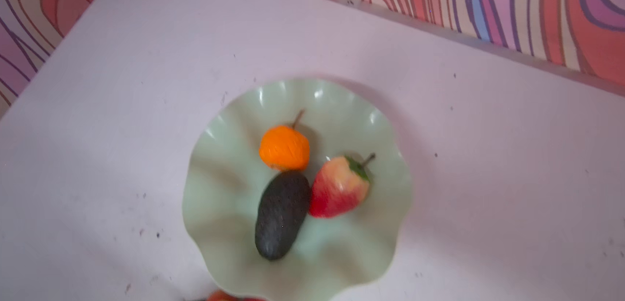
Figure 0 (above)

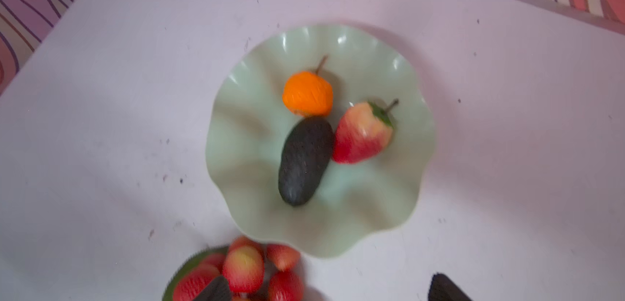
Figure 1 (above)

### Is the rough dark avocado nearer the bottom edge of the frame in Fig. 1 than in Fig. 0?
no

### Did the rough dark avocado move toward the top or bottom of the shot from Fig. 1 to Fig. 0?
bottom

